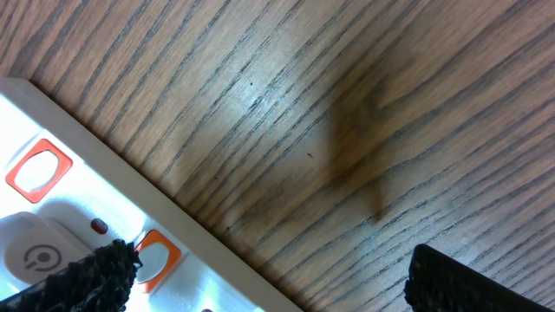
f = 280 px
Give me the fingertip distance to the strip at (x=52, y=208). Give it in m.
roughly 0.084 meters
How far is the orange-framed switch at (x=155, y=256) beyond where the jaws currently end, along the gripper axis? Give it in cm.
The orange-framed switch at (x=155, y=256) is 0.9 centimeters ahead.
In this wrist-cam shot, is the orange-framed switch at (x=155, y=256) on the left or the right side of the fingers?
I'm going with left.
